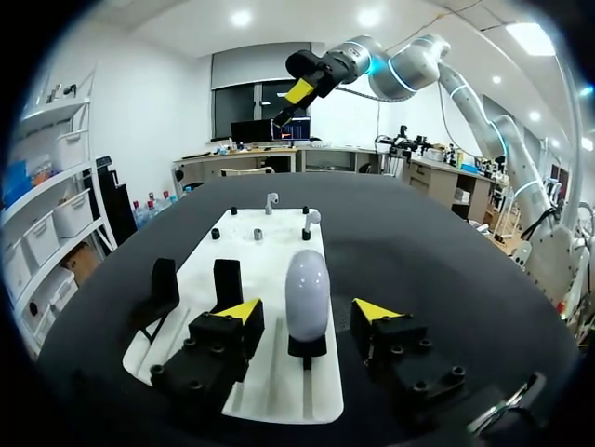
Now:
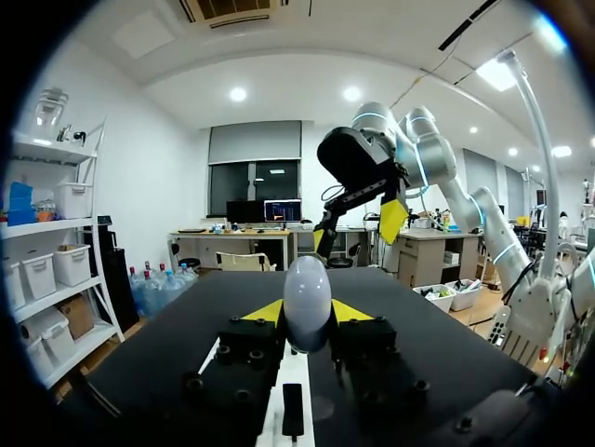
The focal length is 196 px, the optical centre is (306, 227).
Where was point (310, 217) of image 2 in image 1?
[320, 135]
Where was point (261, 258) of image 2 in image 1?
[268, 171]
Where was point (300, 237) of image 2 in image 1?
[309, 154]
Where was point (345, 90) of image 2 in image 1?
[359, 15]
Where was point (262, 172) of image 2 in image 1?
[269, 94]
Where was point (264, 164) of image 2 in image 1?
[271, 85]
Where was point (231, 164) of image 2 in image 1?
[236, 87]
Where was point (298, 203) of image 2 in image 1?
[307, 121]
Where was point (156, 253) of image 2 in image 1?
[160, 183]
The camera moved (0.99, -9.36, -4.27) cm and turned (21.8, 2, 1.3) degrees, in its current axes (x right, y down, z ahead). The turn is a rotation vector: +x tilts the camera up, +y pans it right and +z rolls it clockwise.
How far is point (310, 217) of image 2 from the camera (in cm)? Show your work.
Match in image 1: (320, 135)
Lens distortion: too large to triangulate
Depth by eye ~ 296.2 cm
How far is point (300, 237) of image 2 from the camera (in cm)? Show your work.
Match in image 1: (309, 154)
Lens distortion: small
Without the rotation = (309, 154) rotated by (-21.8, -2, -1.3) degrees = (301, 232)
Shift in y = 232 - 237 = -5 px, too small to triangulate
Depth by eye ~ 285.2 cm
